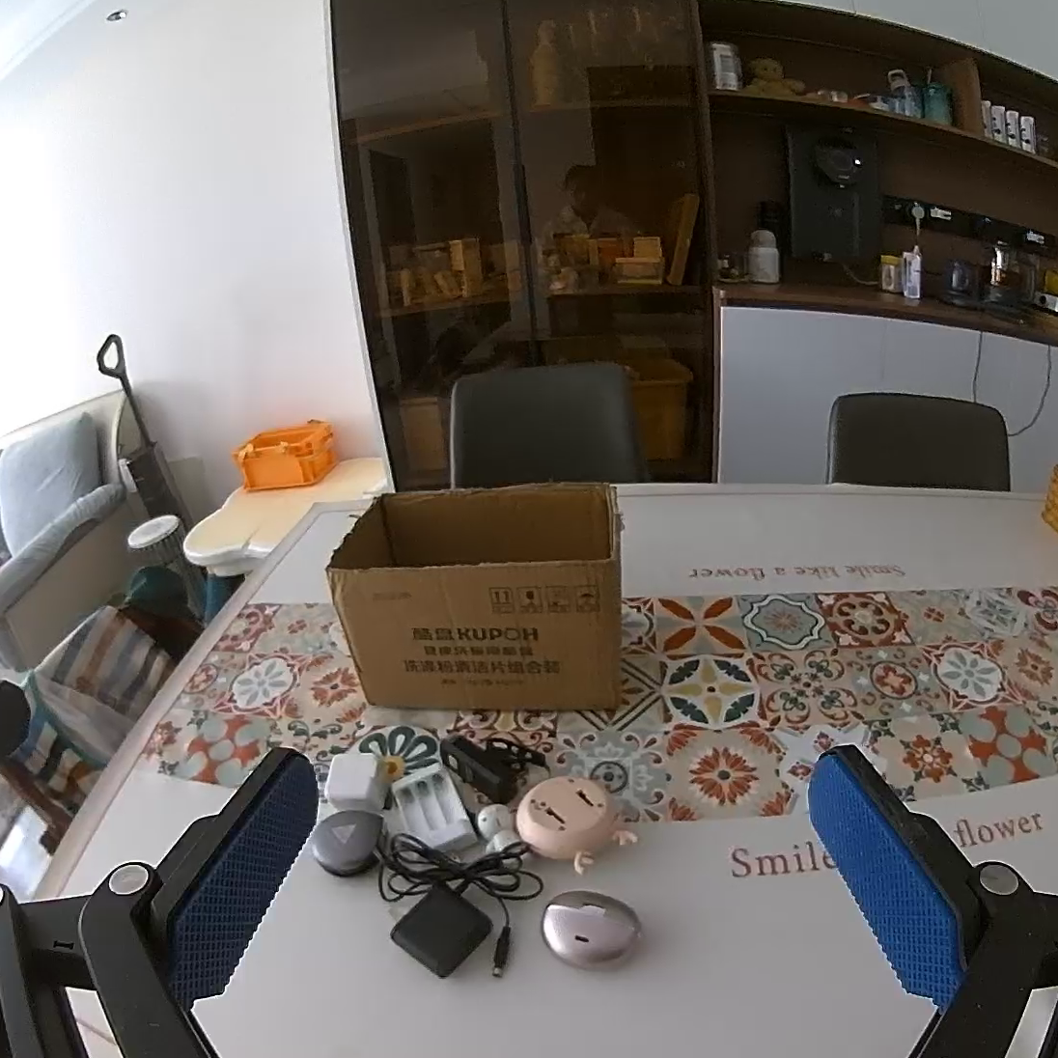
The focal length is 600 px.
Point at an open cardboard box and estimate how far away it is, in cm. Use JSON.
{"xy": [483, 614], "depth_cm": 45.5}
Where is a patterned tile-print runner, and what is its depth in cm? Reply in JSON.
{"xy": [796, 682], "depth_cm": 52.5}
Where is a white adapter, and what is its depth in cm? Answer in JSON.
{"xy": [354, 780], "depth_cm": 43.0}
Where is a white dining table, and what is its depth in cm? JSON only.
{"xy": [748, 1000], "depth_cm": 28.9}
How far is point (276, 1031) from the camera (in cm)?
27.4
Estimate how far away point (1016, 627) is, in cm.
54.4
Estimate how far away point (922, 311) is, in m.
1.097
